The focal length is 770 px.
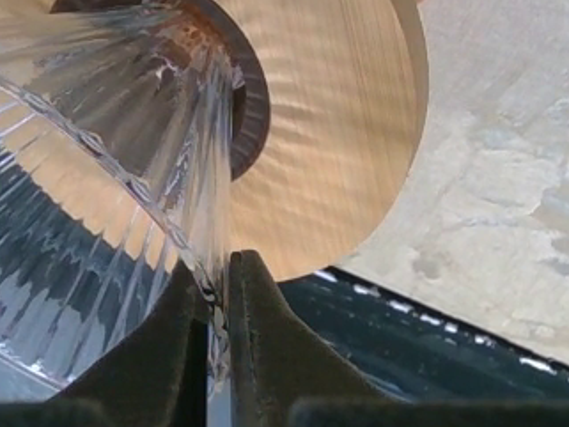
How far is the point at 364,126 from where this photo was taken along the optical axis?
15.9cm

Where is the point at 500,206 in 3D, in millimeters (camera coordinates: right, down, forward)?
(90, -3, 332)

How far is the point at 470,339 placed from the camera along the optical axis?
1.255 feet

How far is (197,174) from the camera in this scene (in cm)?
14.0

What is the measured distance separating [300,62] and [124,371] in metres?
0.09

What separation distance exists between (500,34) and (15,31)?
0.20 meters

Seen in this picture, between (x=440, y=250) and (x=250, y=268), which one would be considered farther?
(x=440, y=250)

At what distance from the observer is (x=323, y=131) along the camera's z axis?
0.16 meters

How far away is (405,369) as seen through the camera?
0.41 m

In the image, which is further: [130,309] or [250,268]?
[130,309]

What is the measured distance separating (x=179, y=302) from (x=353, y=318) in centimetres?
29.8

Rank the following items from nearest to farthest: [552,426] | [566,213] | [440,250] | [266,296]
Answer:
[552,426], [266,296], [566,213], [440,250]

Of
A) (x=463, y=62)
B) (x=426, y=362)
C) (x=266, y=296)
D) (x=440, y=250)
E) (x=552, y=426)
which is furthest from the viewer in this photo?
(x=426, y=362)

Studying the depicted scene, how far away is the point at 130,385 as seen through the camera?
0.265 feet

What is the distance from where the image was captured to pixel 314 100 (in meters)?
0.16

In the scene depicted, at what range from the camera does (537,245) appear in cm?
33.7

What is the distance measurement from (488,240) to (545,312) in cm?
4.6

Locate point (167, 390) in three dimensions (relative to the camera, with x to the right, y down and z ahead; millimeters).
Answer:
(-12, 18, 80)

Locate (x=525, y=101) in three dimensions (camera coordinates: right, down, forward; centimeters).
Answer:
(9.1, -4.3, 29.8)

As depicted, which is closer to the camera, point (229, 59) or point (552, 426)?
point (552, 426)

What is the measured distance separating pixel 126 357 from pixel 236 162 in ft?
0.30

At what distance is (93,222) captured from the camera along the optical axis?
0.17m

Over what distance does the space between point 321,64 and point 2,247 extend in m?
0.08
